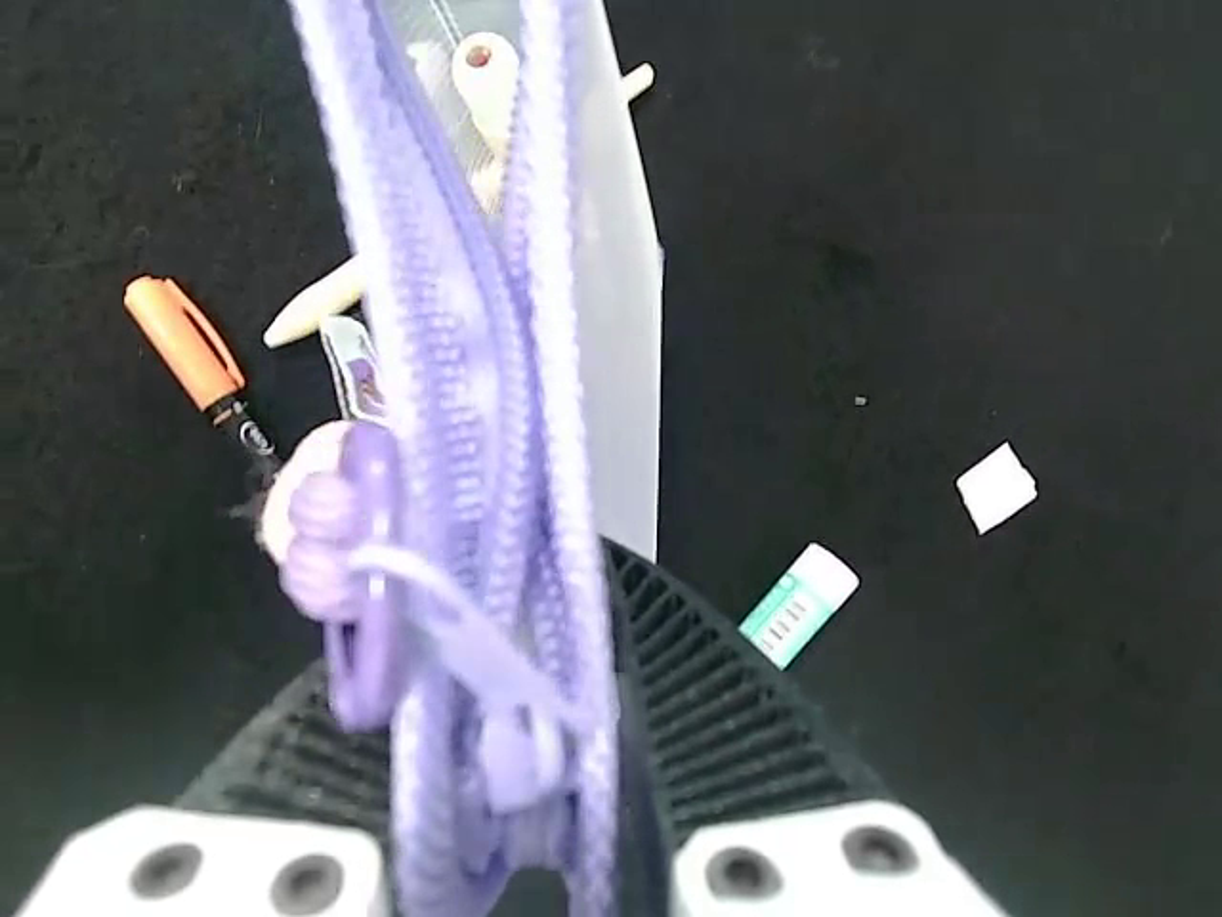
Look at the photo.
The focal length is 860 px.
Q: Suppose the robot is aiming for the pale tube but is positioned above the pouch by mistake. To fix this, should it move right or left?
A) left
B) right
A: A)
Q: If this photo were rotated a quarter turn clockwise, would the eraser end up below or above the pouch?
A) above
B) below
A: B)
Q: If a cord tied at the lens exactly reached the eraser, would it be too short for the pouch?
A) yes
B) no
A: B)
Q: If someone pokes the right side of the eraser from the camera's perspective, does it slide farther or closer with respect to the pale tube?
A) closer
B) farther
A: A)
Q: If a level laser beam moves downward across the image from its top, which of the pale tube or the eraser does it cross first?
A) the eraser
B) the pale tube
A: B)
